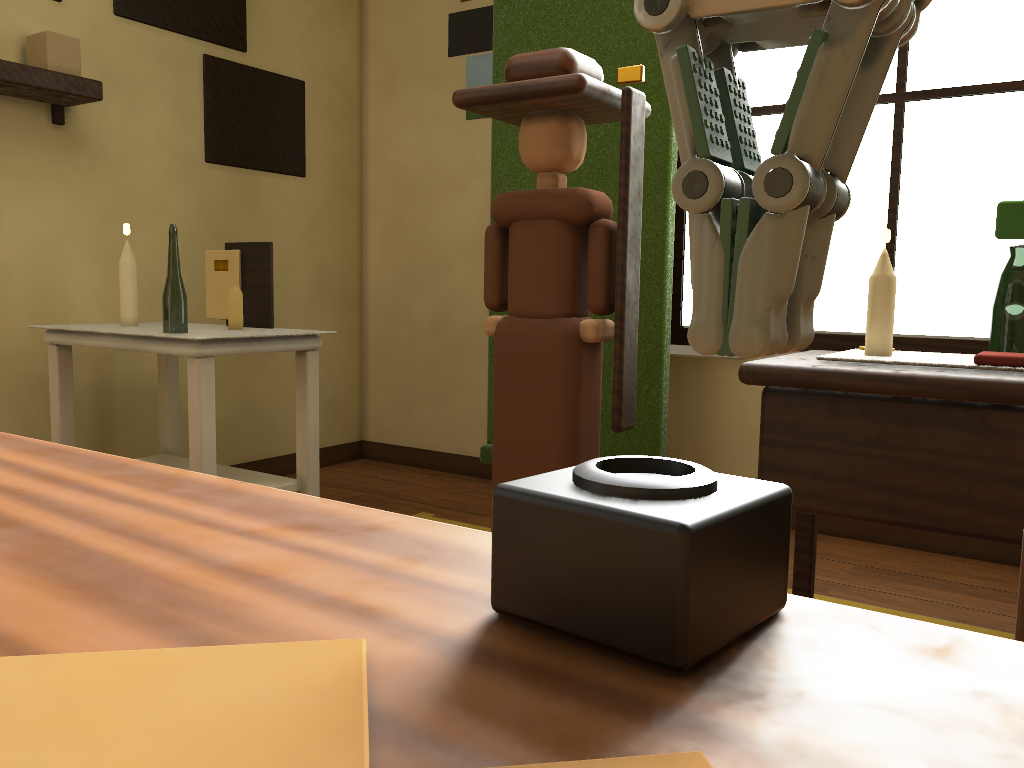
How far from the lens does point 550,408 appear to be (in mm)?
2295

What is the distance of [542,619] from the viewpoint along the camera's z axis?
300 millimetres

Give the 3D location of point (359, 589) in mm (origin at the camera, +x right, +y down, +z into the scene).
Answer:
(-59, 80, 340)

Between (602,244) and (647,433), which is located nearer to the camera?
(602,244)

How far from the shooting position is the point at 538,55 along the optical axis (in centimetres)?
222.7

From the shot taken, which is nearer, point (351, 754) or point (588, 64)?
point (351, 754)

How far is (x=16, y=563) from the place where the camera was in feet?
1.192

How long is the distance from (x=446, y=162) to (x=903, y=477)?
2.978m

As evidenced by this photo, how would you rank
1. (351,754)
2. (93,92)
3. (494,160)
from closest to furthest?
(351,754), (93,92), (494,160)

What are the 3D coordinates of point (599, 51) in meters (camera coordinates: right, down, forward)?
(0.328, -1.246, 3.283)

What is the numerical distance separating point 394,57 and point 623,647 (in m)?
4.446

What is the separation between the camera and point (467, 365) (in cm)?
424.2

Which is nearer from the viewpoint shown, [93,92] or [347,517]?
[347,517]

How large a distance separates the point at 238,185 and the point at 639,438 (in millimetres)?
2087

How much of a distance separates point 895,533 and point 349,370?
268.6 cm

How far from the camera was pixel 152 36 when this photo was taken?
3.481 metres

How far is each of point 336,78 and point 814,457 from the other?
3.338 meters

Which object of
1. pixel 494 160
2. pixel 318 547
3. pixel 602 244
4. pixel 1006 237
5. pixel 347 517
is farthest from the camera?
pixel 494 160

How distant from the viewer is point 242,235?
3917 mm

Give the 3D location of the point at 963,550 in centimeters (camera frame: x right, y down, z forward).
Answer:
(159.3, 58.7, 309.1)

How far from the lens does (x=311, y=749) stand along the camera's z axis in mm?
210

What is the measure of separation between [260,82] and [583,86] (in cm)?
235.1

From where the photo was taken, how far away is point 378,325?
4.540 meters
